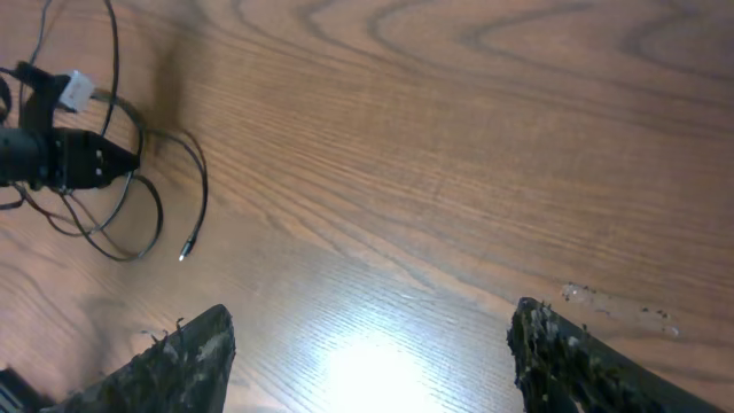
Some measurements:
more distant of the spot at pixel (33,108) / the spot at pixel (598,395) = The spot at pixel (33,108).
the spot at pixel (487,387) distance from lens = 327mm.
the spot at pixel (580,41) / the spot at pixel (680,363) distance = 269mm.
farther object (the spot at pixel (71,88) | the spot at pixel (580,41)) = The spot at pixel (71,88).
measured depth of the spot at pixel (680,363) = 277mm.
